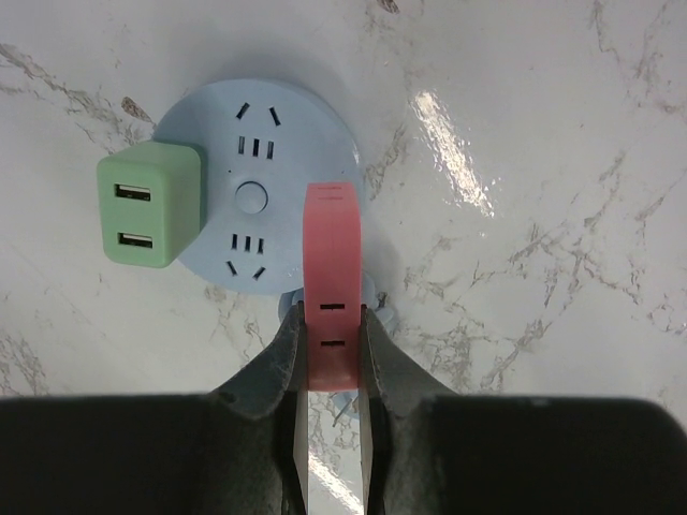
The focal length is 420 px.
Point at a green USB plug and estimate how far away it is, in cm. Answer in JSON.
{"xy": [148, 206], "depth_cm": 14.6}
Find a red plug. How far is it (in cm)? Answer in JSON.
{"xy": [333, 279], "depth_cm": 12.0}
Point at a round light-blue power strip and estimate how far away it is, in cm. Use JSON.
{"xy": [252, 199], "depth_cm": 19.0}
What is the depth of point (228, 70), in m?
0.20
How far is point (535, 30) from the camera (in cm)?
18.5
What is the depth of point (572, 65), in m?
0.19
